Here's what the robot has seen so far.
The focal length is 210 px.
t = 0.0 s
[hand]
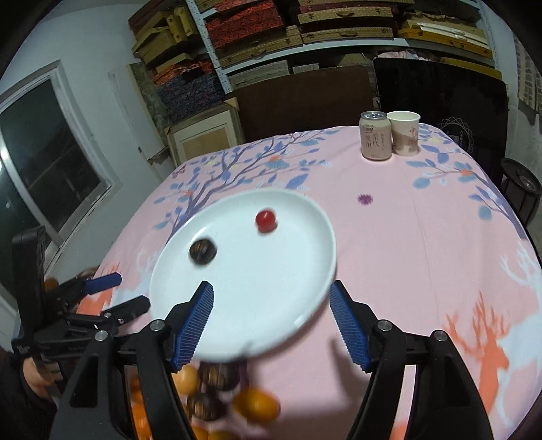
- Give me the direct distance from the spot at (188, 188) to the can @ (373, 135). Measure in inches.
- Around 17.9 inches, point to point.
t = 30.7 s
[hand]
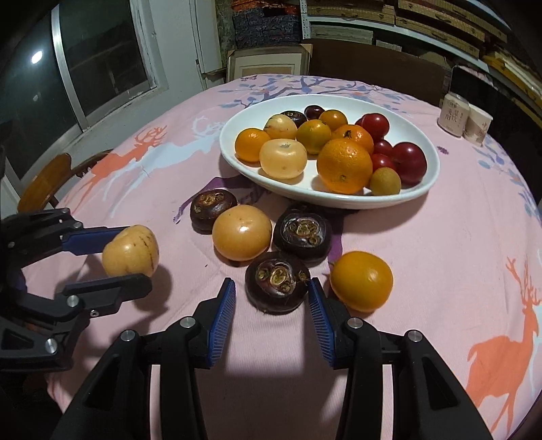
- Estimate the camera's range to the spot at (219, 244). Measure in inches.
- Depth: 5.7 inches.
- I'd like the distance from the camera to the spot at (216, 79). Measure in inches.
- Looks like 49.6 inches.
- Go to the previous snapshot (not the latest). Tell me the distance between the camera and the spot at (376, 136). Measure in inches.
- 12.8 inches or so.
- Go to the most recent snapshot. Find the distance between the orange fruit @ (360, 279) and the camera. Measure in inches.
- I'd say 4.3 inches.
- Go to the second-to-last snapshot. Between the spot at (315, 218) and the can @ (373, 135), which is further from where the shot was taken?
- That would be the can @ (373, 135).
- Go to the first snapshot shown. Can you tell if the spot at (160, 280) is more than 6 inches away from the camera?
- Yes.
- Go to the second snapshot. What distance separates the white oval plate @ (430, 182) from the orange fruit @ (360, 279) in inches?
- It comes to 4.5 inches.
